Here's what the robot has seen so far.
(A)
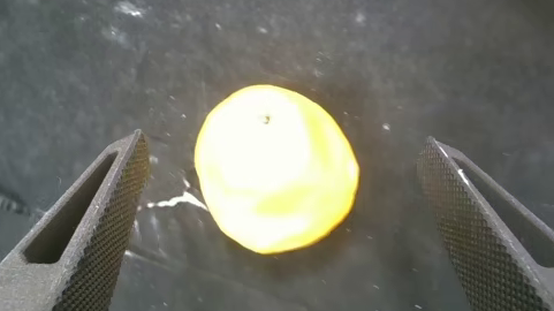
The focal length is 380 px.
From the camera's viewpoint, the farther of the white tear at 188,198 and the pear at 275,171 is the white tear.
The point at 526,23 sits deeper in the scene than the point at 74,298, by 14.0 centimetres.
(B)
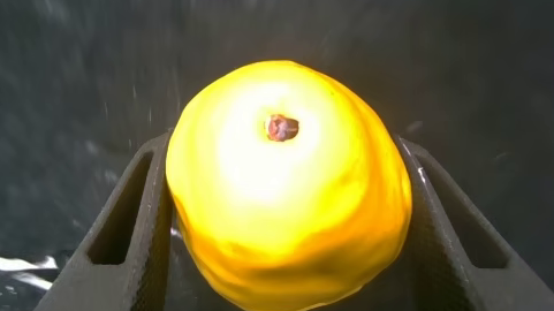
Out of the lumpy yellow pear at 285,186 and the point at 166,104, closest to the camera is the lumpy yellow pear at 285,186.
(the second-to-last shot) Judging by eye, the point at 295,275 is 18.9 centimetres from the camera.
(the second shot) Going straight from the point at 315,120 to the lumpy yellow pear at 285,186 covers 1.5 centimetres.
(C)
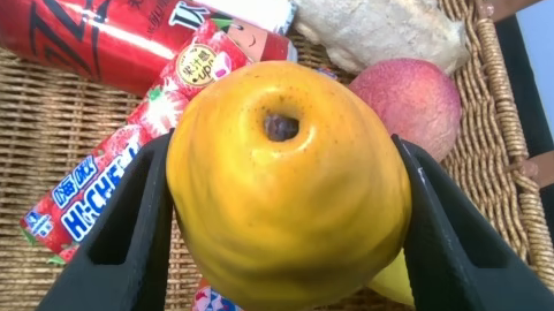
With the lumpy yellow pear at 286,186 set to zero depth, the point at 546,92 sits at 25.0 centimetres.
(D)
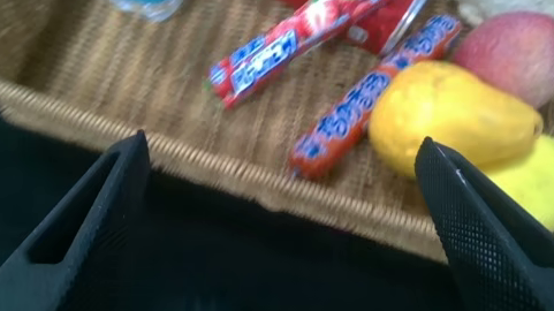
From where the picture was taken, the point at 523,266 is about 8.0 centimetres away.
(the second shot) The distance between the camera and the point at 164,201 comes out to 10.1 centimetres.
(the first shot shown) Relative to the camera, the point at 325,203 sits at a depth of 14.6 centimetres.
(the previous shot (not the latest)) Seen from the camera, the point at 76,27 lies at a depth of 17.2 centimetres.
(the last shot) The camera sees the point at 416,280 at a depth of 26.2 centimetres.
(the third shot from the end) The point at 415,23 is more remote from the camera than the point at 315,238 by 8.1 centimetres.
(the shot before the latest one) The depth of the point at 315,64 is 27.1 centimetres.
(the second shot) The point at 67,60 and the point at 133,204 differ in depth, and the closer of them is the point at 133,204.
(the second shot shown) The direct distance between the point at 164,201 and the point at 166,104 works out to 5.6 centimetres.
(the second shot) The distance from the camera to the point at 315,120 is 7.6 centimetres.
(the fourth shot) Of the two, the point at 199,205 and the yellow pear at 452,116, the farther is the point at 199,205.
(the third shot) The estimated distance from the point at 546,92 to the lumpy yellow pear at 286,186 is 33.8 centimetres.
